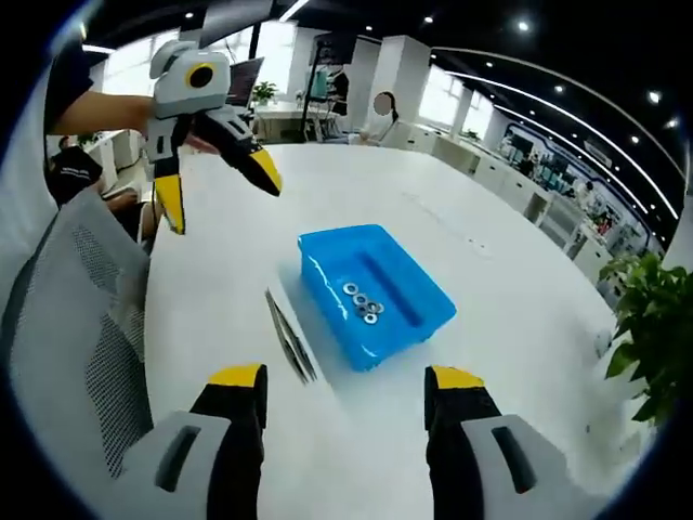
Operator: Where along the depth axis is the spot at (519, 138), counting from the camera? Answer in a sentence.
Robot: Relative to the camera, the spot at (519, 138) sits at a depth of 3467 millimetres.
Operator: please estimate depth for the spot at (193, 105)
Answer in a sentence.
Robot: From the viewpoint of this photo, the spot at (193, 105) is 141 millimetres away.
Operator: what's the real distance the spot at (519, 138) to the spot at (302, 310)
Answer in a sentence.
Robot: As the crow flies, the spot at (519, 138) to the spot at (302, 310) is 5817 millimetres.
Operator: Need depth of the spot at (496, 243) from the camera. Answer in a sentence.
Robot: Seen from the camera, the spot at (496, 243) lies at a depth of 494 millimetres.
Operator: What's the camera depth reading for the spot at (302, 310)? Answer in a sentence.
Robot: The camera sees the spot at (302, 310) at a depth of 257 millimetres.
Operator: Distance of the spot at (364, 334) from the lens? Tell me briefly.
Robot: The camera depth at the spot at (364, 334) is 246 millimetres.
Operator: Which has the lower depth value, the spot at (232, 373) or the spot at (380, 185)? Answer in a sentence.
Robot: In this photo, of the spot at (232, 373) and the spot at (380, 185), the one closer to the camera is the spot at (232, 373).
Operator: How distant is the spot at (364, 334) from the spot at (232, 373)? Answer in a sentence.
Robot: A string stretched from the spot at (232, 373) to the spot at (364, 334) would measure 180 millimetres.
